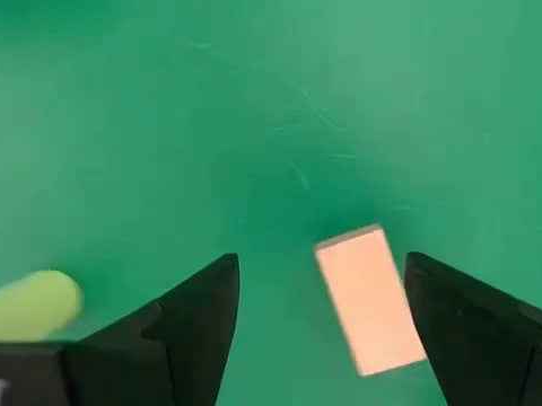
Guess how far the tan block at <368, 298> is from the lens. Report lengths in m. Answer in a sentence.
Answer:
The distance from the camera to the tan block at <368, 298> comes out to 0.157 m.
Tell me the distance from the viewpoint to the surface at <503, 363>. Report lengths in m. Tell me briefly.
Answer:
The surface at <503, 363> sits 0.062 m from the camera.
Camera-to-surface at <7, 59> range? Report lengths in m. Answer in a sentence.
Answer:
The camera is separated from the surface at <7, 59> by 0.185 m.
As seen in the photo, which lies farther from the camera: the surface at <49, 310> or the surface at <221, 274>? Answer in a sentence.
Answer:
Of the surface at <49, 310> and the surface at <221, 274>, the more distant from the viewpoint is the surface at <49, 310>.
